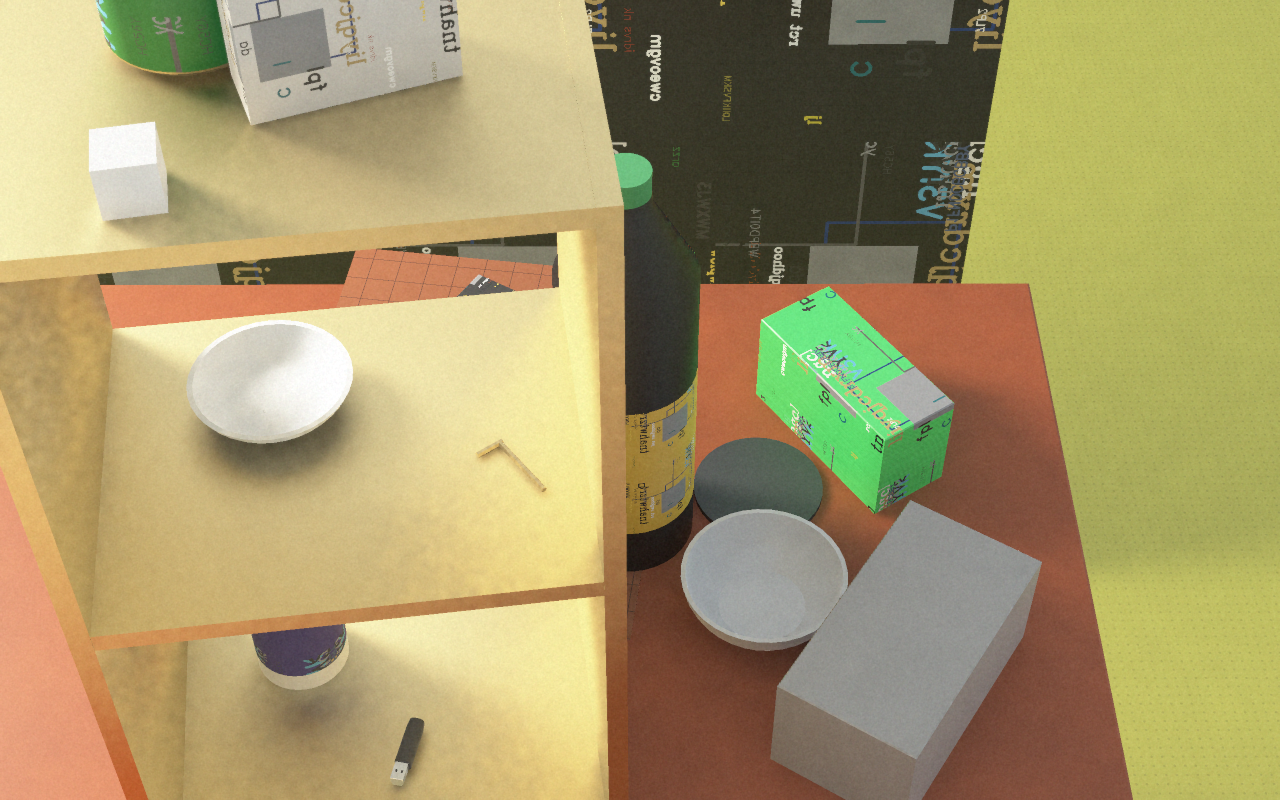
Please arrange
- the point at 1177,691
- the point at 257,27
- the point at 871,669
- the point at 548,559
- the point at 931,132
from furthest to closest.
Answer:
the point at 1177,691, the point at 931,132, the point at 871,669, the point at 548,559, the point at 257,27

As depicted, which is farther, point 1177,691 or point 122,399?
point 1177,691

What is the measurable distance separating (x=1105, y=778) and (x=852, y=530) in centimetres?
23.8

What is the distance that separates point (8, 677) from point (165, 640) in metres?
0.336

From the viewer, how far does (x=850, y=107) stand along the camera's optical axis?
65.73 inches

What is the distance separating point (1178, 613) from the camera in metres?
2.165

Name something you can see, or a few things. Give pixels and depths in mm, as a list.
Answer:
- block [128, 171]: 743 mm

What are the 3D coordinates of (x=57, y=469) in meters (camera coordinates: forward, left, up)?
(0.886, 0.270, -0.032)

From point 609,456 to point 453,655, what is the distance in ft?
1.242

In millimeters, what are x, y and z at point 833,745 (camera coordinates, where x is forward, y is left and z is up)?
(1123, -114, -203)

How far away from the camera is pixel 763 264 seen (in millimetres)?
1808

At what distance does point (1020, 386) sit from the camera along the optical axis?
1386 millimetres

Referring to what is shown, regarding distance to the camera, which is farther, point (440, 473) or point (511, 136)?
point (440, 473)

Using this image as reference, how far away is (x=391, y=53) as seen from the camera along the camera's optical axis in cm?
79.8

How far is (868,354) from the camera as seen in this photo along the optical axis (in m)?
1.301

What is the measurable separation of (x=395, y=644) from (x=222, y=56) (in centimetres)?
50.4

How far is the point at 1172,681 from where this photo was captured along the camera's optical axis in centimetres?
210.2

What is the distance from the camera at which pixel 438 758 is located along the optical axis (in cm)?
116.1
